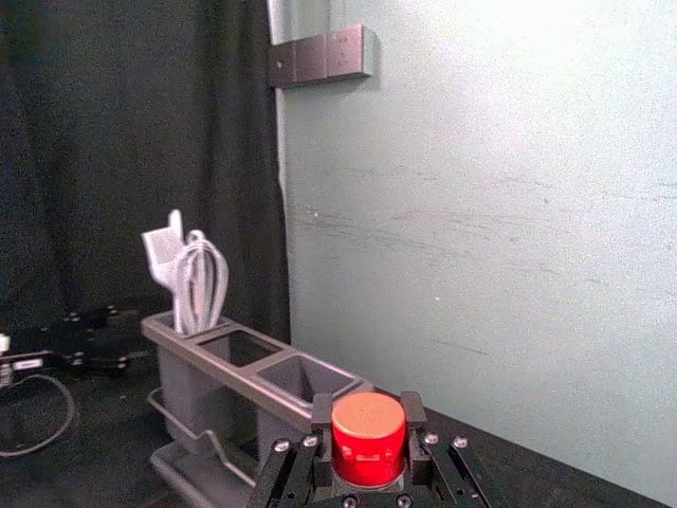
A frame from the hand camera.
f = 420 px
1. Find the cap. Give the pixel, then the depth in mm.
(369,436), 133 millimeters
